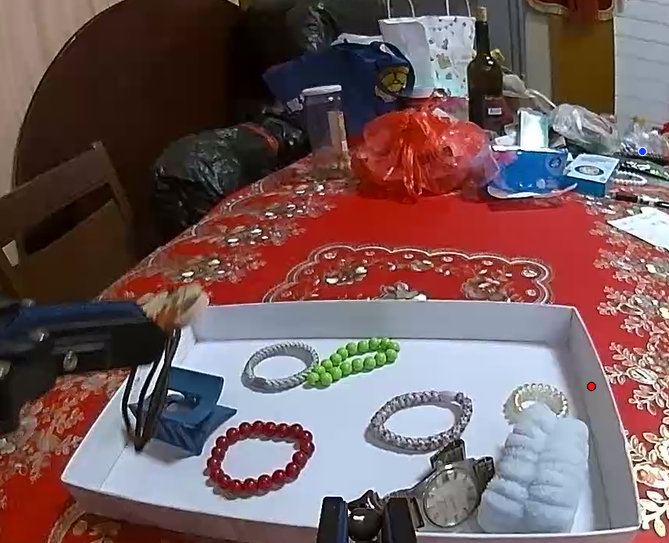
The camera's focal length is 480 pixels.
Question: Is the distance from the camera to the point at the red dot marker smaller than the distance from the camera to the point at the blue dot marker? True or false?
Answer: True

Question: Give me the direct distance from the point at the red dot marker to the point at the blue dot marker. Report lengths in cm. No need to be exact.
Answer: 91 centimetres

